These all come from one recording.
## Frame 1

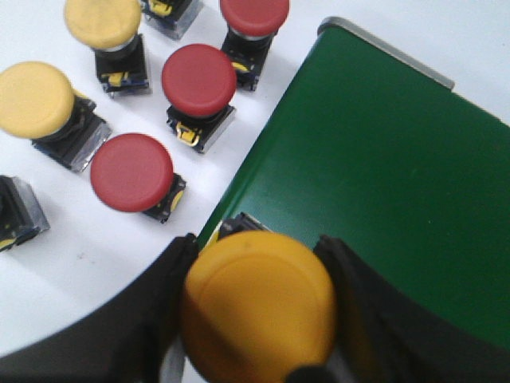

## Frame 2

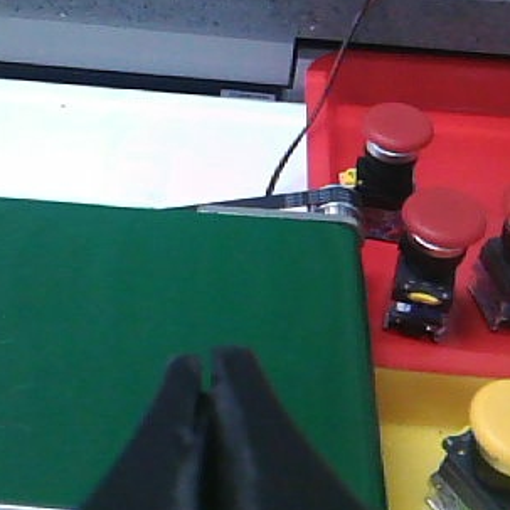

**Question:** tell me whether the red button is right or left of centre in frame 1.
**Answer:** Left

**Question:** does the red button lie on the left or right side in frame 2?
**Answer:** Right

